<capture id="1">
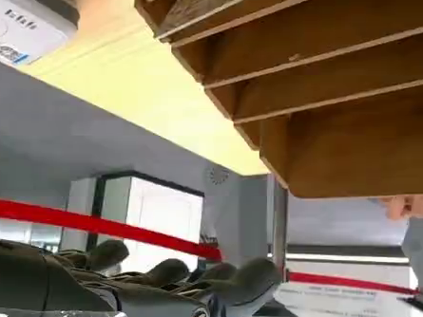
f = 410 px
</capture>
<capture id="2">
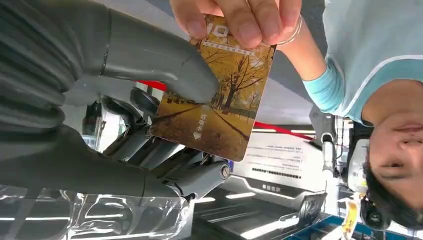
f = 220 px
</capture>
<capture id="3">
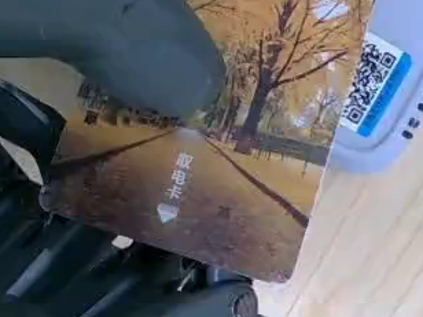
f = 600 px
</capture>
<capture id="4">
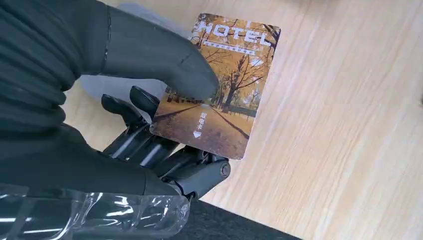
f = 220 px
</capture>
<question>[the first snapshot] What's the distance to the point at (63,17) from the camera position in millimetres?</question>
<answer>278</answer>
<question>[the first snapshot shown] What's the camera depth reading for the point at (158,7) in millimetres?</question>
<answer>169</answer>
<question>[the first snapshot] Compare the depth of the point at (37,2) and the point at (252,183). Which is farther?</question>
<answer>point at (252,183)</answer>
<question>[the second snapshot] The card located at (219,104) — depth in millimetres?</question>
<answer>124</answer>
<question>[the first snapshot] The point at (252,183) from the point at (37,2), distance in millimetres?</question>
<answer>1499</answer>
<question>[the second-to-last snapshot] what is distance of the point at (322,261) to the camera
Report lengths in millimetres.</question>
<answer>179</answer>
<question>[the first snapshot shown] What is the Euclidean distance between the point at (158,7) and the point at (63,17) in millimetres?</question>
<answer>140</answer>
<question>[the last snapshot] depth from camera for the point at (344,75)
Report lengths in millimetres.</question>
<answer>250</answer>
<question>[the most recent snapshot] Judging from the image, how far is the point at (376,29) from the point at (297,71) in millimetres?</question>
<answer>121</answer>
